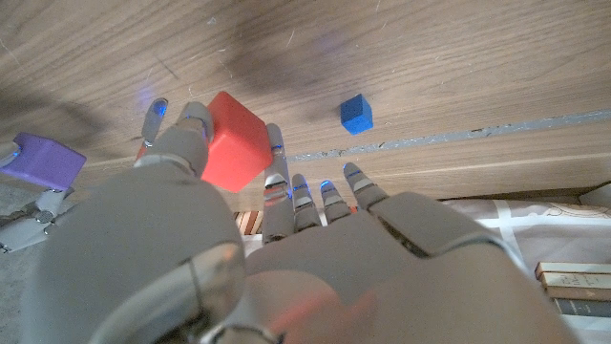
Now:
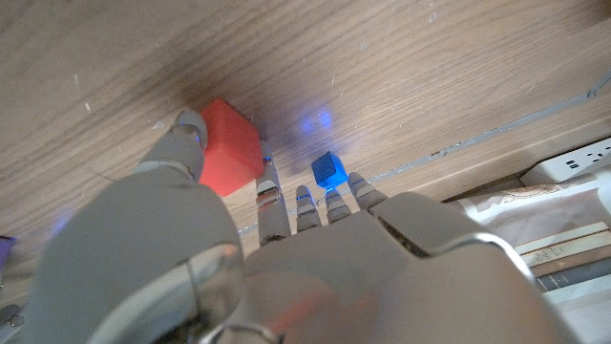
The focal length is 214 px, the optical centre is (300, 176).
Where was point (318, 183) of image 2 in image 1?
[344, 125]
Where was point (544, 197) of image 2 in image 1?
[599, 221]
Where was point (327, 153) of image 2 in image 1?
[359, 96]
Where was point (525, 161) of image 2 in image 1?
[592, 174]
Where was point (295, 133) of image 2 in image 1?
[331, 62]
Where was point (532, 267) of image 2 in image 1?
[553, 286]
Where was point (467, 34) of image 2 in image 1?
out of view
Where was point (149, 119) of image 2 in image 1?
[205, 12]
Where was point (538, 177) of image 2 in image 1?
[602, 199]
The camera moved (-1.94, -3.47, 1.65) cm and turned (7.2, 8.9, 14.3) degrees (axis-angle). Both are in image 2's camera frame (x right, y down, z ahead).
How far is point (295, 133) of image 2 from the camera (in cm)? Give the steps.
Same point in image 1: (331, 62)
Lens distortion: small, but non-square pixels can throw off triangulation
Depth ≈ 18.3 cm
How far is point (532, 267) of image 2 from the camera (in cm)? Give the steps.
Same point in image 1: (553, 286)
Lens distortion: small, but non-square pixels can throw off triangulation
Depth ≈ 37.0 cm
